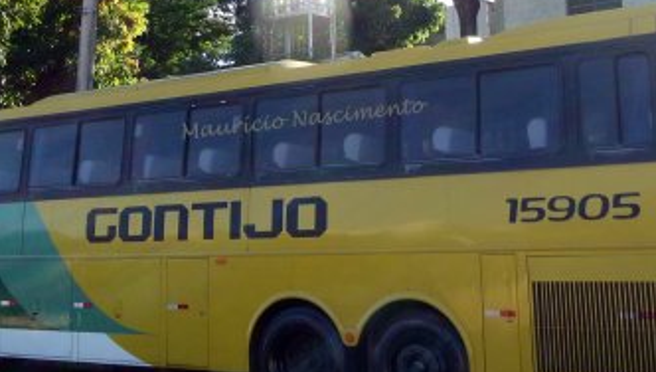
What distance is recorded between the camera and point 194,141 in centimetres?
1074

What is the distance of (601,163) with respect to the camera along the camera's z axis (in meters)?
8.23

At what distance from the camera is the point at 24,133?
12211 millimetres

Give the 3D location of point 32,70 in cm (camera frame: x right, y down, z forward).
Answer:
(-635, -248, 2186)

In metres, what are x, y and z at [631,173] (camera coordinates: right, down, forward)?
(2.37, -0.10, 8.06)

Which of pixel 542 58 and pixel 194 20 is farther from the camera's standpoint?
pixel 194 20

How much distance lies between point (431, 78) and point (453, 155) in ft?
2.52

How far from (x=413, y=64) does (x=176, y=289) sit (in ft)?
11.4

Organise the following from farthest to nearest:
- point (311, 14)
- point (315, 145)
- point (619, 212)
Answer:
point (311, 14), point (315, 145), point (619, 212)

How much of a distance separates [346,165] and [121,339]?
339 cm

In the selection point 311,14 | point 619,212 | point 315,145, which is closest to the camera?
point 619,212

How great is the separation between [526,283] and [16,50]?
1562cm

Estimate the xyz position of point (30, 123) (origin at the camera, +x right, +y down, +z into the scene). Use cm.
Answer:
(-354, -74, 1214)

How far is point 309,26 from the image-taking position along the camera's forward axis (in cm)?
3282

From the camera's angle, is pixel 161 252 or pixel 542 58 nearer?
pixel 542 58

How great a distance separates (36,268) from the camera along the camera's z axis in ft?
39.0

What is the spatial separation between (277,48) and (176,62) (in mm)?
4381

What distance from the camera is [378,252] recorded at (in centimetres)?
934

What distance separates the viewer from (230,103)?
10.6 meters

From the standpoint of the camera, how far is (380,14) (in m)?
33.7

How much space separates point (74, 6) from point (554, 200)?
15.9 metres

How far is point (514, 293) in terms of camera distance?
858cm
